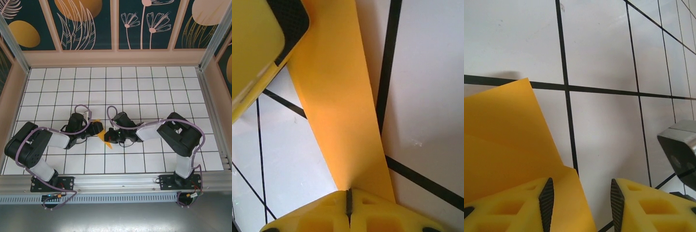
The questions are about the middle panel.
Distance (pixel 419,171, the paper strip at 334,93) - 0.041 metres
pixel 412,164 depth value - 0.072 metres
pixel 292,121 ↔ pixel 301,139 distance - 0.011 metres
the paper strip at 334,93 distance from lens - 0.088 metres
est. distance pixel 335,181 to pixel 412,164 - 0.041 metres
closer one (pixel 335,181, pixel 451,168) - Pixel 451,168
